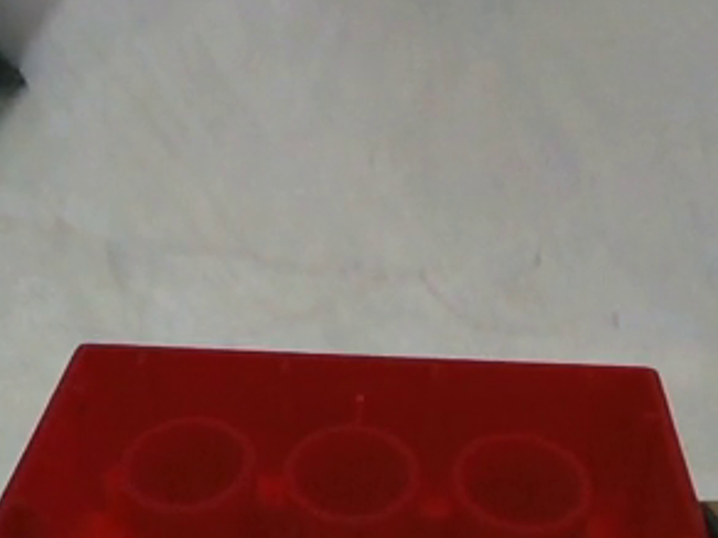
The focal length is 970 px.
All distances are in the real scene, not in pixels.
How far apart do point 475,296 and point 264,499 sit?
0.373ft

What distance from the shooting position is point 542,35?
179 mm

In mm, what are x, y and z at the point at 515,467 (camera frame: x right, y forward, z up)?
(14, 91, -18)

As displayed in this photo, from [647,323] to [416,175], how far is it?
0.055 m

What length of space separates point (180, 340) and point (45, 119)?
0.181ft

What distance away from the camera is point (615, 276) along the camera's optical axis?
19.3 centimetres

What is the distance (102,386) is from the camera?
10.4 cm

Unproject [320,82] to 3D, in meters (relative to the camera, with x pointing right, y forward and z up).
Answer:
(-0.008, 0.188, 0.037)

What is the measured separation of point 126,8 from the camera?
188 millimetres

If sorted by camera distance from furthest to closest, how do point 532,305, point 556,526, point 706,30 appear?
point 532,305 > point 706,30 > point 556,526

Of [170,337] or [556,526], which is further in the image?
[170,337]

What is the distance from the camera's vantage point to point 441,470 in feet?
0.315

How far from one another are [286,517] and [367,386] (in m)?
0.019

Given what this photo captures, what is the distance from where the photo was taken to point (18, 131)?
0.200m

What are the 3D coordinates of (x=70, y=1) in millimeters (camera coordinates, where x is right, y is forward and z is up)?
(-58, 189, 54)

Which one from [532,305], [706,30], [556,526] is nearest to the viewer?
[556,526]

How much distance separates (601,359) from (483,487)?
0.375ft

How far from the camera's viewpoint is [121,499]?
88 millimetres

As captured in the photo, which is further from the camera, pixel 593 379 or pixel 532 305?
pixel 532 305

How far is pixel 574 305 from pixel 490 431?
101 millimetres

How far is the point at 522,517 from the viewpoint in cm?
9.2

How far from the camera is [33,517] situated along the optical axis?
0.088 m

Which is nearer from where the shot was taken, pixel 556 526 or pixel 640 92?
pixel 556 526
